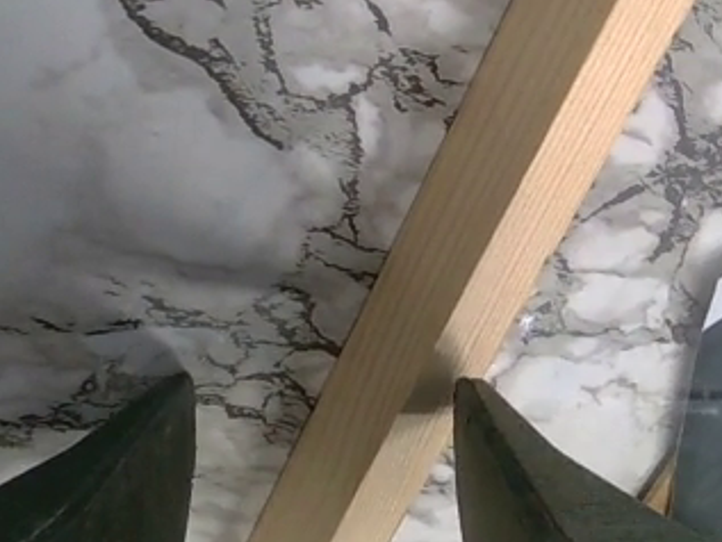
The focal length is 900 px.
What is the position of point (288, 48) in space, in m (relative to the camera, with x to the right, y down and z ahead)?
(-0.010, -0.031, 0.126)

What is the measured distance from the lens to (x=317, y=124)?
0.444 feet

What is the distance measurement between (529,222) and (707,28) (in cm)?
5.7

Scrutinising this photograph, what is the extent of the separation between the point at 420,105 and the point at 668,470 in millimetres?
152

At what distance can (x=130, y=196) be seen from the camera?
127 millimetres

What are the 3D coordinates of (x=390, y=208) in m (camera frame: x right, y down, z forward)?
(0.005, -0.011, 0.151)

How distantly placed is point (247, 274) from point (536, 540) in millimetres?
76

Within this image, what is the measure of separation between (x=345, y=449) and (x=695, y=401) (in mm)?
112

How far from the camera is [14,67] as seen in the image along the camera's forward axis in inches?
4.33

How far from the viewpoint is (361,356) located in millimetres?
160

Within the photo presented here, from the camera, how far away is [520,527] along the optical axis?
0.086 m

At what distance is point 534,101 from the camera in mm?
135

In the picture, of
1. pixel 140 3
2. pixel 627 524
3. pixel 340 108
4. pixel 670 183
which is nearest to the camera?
pixel 627 524

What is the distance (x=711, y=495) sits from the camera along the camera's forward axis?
264mm

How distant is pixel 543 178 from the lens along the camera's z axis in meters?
0.137

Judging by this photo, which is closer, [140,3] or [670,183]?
[140,3]

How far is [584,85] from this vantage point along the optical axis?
13.1 centimetres

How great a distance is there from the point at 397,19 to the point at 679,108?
0.069m

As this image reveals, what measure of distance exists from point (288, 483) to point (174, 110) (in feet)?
0.268

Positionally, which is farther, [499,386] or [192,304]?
[499,386]

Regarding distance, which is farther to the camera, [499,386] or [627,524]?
[499,386]

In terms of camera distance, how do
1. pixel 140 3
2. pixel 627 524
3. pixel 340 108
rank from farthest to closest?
pixel 340 108, pixel 140 3, pixel 627 524

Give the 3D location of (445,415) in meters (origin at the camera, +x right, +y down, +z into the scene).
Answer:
(0.015, 0.026, 0.159)
